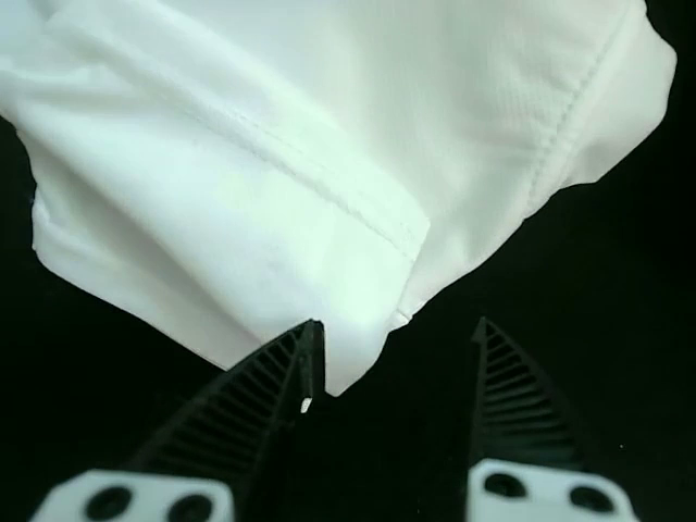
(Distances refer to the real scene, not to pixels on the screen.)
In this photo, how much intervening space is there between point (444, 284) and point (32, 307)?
0.465 feet

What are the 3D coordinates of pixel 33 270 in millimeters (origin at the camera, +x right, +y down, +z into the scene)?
(-111, 3, 167)

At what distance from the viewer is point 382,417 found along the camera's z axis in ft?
0.608

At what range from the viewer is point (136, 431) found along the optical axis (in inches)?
7.21

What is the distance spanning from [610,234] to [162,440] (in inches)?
6.02

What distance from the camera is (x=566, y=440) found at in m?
0.086

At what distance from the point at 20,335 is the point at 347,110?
0.452 ft

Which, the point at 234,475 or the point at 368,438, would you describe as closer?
the point at 234,475

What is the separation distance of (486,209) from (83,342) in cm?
14.6

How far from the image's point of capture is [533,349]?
0.180 meters

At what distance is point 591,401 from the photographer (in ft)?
0.609

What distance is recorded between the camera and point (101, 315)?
0.172 meters

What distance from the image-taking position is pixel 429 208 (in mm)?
159

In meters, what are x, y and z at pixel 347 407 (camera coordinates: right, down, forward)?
(-0.005, 0.055, 0.184)

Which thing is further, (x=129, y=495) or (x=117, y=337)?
(x=117, y=337)

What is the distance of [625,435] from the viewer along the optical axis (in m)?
0.190
